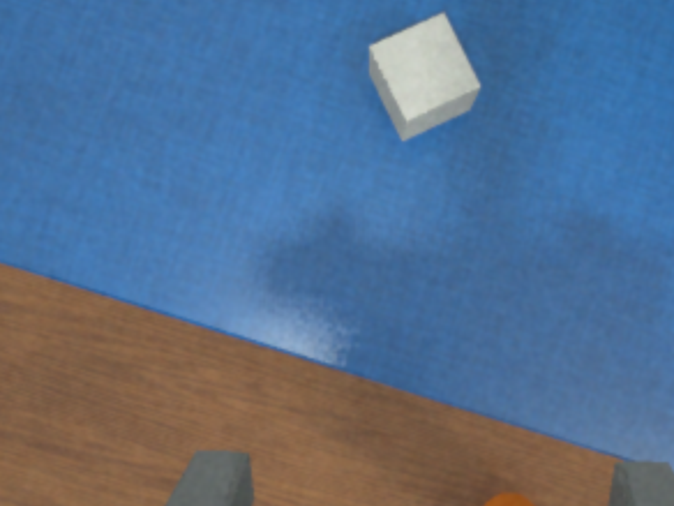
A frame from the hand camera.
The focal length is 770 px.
How far back from the lens is the cube at (423, 77) (m)? Roughly is fine. Digits only.
=> 0.39
Do you think the surface at (656, 340) or the surface at (287, 398) is closer to the camera?
=> surface at (656, 340)
Calculate the distance from the cube at (423, 77) to the surface at (656, 340). Give it in m. Roughly is fine. Digits only.
=> 0.20
What's the z-distance of the surface at (75, 79) from the camera (m)? Roughly is fine. Digits only.
=> 0.44
What's the z-distance of the surface at (220, 313) from the camera (m)? Roughly is fine. Digits only.
=> 0.43
So is the surface at (266, 153) further from the camera than 0.7 m, would you say? Reply YES or NO.
=> NO
So how much further back is the surface at (45, 472) than the surface at (610, 95), then (m)? Roughly is fine. Digits only.
=> 0.66
how far is it the surface at (45, 472) to the surface at (220, 313)
Give it in m. Roughly is fine. Digits only.
=> 0.78
